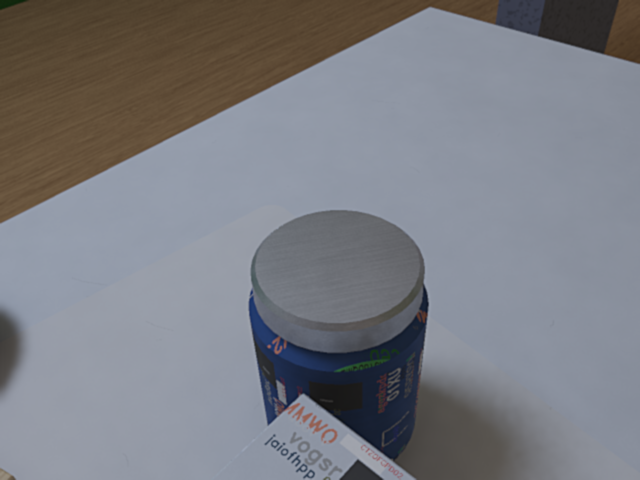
[request] Along the viewing direction, how far away is the spot at pixel (405, 364)?
[reply] 22.4 centimeters
[request] Tell me the distance from the viewpoint to the jar at pixel (342, 322).
[reply] 20.2 centimeters
[request] Work out which of the spot at pixel (377, 366) and the spot at pixel (108, 437) is closer to the camera.
[reply] the spot at pixel (377, 366)
[request] Along the viewing direction, how far away is the spot at pixel (479, 60)?
[reply] 57.5 centimeters
